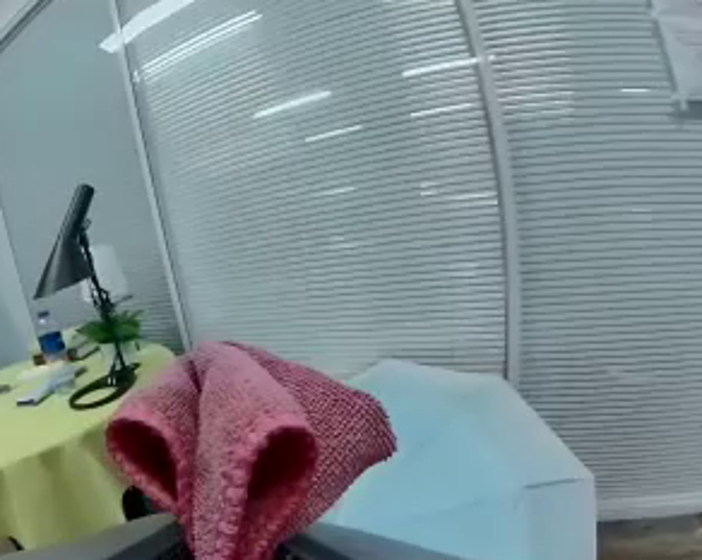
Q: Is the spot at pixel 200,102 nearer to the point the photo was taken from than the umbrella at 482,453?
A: no
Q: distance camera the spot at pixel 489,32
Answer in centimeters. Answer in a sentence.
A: The distance between the lens and the spot at pixel 489,32 is 98.9 centimeters.
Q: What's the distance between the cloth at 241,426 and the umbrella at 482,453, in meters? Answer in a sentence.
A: The vector from the cloth at 241,426 to the umbrella at 482,453 has a length of 0.808 meters.
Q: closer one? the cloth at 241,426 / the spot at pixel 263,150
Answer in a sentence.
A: From the camera's viewpoint, the closer of the cloth at 241,426 and the spot at pixel 263,150 is the cloth at 241,426.
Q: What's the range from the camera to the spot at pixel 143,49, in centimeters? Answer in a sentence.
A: The camera sees the spot at pixel 143,49 at a depth of 114.0 centimeters.
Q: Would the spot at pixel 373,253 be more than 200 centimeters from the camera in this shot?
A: no
